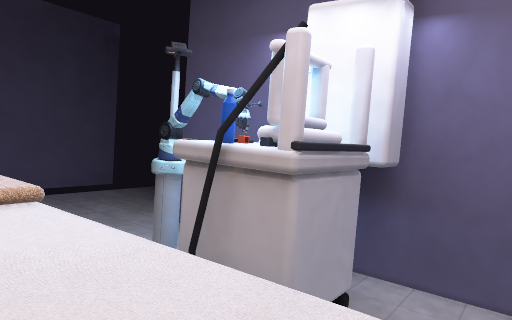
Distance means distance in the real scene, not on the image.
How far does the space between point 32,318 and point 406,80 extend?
257.8 centimetres

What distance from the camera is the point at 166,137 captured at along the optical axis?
2515 mm

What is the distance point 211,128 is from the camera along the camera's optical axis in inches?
151.45

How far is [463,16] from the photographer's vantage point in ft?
8.312

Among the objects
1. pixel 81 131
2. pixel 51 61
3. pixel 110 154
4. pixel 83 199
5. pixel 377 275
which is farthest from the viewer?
pixel 110 154

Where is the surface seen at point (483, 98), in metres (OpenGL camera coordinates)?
(1.451, 0.392, -2.472)

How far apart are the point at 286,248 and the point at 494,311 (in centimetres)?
170.6

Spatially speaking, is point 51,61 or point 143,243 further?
point 51,61

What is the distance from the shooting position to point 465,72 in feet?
8.301

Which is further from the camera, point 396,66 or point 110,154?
point 110,154

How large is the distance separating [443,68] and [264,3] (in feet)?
5.426

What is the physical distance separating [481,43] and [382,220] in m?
1.349

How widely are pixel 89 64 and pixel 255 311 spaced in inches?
242.95

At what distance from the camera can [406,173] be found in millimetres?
2755

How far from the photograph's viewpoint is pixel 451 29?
2576 mm

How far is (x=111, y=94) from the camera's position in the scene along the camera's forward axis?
6280 mm

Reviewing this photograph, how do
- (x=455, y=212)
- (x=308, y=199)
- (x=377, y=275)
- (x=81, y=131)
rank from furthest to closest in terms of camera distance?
(x=81, y=131) > (x=377, y=275) > (x=455, y=212) > (x=308, y=199)

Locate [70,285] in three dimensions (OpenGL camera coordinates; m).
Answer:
(-0.290, -0.196, -0.606)

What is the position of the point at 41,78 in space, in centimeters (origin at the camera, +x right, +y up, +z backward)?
(-298.0, 113.2, -538.6)

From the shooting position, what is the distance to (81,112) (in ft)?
19.363

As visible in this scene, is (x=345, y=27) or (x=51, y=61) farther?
(x=51, y=61)

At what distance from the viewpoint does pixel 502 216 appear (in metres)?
2.419

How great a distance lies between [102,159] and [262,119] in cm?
378.4
